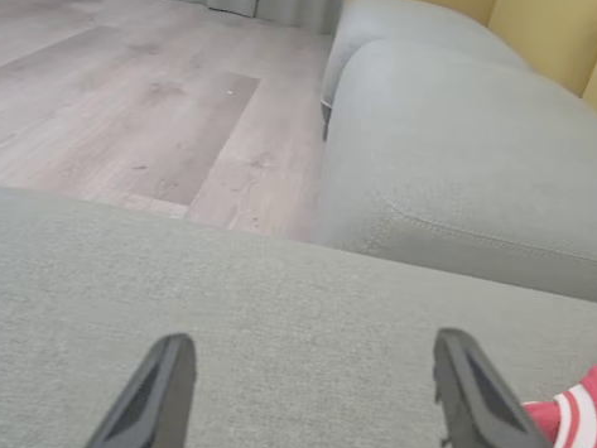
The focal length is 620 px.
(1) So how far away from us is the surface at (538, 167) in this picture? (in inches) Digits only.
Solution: 31.3
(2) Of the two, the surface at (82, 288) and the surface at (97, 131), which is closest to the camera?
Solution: surface at (82, 288)
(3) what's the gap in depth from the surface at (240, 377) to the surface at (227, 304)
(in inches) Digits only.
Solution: 2.3
